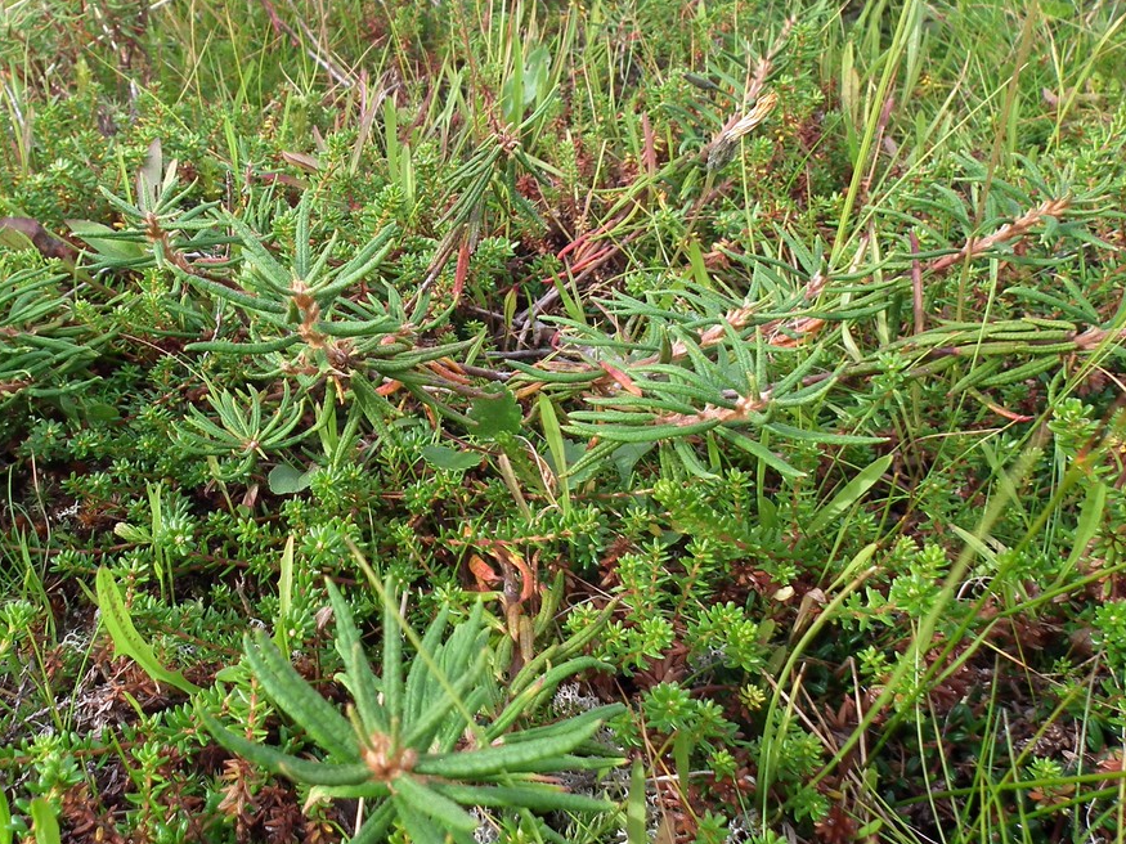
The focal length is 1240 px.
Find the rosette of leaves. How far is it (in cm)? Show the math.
Pixel: (422, 737)
Endpoints: (203, 713), (614, 762)
Size in the image = √((614 - 203)² + (762 - 713)²) = 414 px
True size ≈ 5.1 cm
Depth = focal length × true size / size in the image = 1240 × 5.1 / 414 = 15.3 cm
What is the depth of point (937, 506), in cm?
22.2
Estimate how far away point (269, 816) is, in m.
0.197
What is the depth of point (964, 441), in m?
0.240
